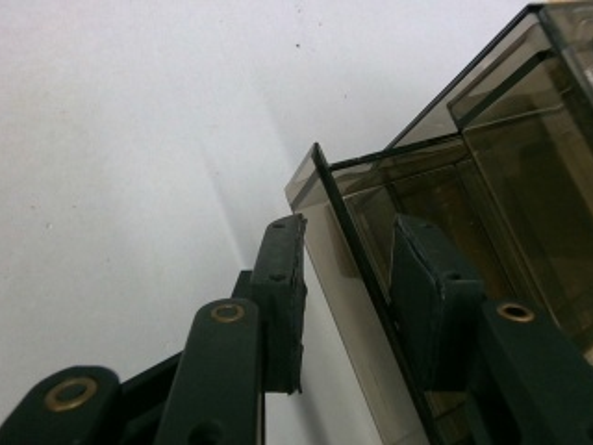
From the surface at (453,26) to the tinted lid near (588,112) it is 172 mm.
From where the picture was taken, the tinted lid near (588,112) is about 73 mm away.
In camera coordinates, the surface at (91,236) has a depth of 139 mm.
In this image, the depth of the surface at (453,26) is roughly 218 mm.
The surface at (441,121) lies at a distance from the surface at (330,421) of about 106 mm.
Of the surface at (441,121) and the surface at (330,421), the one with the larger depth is the surface at (330,421).
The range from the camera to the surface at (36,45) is 154 mm.
